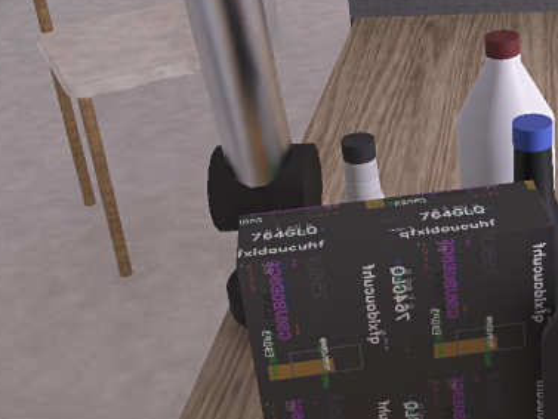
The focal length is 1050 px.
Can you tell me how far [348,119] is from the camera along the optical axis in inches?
59.62

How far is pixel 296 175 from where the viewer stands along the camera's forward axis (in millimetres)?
1012

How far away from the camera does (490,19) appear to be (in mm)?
1800

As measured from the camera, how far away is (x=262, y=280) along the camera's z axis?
65.8cm

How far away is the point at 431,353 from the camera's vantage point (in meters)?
0.687

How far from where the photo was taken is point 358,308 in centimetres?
66.9

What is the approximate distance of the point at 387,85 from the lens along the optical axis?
5.266ft

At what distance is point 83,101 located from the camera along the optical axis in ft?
7.189
